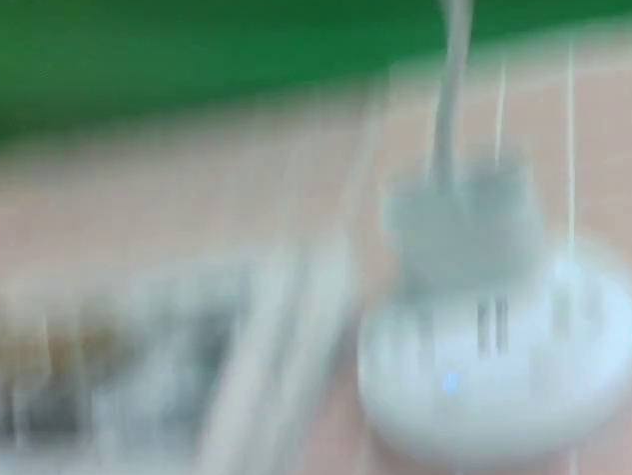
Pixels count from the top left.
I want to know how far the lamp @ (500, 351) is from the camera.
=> 39.3 cm
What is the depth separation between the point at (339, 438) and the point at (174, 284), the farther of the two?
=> 8.4 cm
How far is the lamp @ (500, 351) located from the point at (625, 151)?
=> 18.5 cm
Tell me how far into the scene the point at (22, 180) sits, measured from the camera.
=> 75.2 cm
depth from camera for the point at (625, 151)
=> 51.3 cm
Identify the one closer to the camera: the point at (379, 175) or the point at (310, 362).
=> the point at (310, 362)
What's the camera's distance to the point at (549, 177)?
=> 52.0 cm
